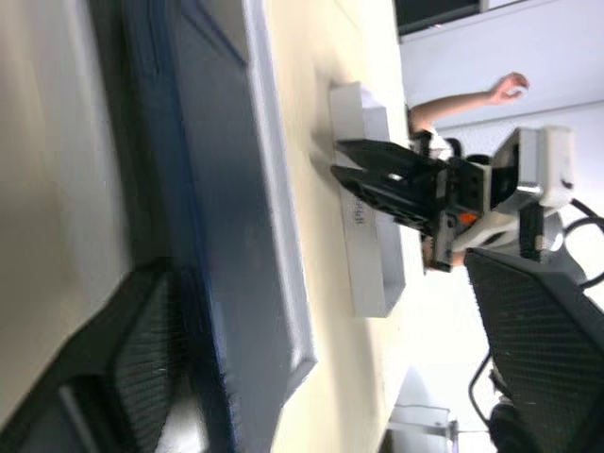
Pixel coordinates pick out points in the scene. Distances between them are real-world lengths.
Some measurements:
Query: Report the point-to-point distance between the spot at column 553, row 134 and the spot at column 376, row 257.
Result: 15.4 cm
Query: What's the depth of the spot at column 553, row 134 in this frame?
Result: 20.0 cm
Query: Please report the distance between the lens and the spot at column 294, row 133.
Result: 24.3 cm
Query: Is the spot at column 573, row 351 nearer the camera than the spot at column 360, row 435, or is it the reverse?
Result: the spot at column 573, row 351
